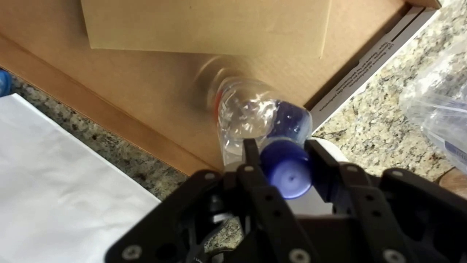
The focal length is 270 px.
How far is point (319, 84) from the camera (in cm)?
34.2
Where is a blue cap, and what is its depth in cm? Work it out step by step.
Location: (284, 157)
Edges: (266, 146), (308, 189)
Apparent size = sqrt((308 - 266)^2 + (189 - 146)^2) = 60 px
Real size ≈ 3.5 cm
Depth = focal length * real size / apparent size = 270 * 3.5 / 60 = 15.8 cm
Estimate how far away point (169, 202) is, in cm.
10.1
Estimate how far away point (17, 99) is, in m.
0.274
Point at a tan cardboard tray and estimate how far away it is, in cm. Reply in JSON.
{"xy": [135, 90], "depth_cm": 31.5}
